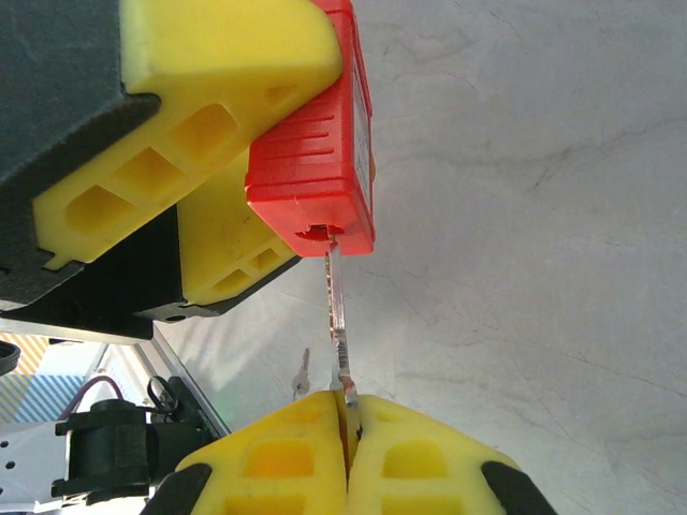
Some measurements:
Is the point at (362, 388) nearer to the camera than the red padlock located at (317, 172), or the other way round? The red padlock located at (317, 172)
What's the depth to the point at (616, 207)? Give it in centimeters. About 28.4 cm
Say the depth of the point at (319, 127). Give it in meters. About 0.078 m
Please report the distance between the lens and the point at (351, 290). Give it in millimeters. About 404 mm
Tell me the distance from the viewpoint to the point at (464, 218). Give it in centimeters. About 35.1 cm
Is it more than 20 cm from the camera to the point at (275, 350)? Yes
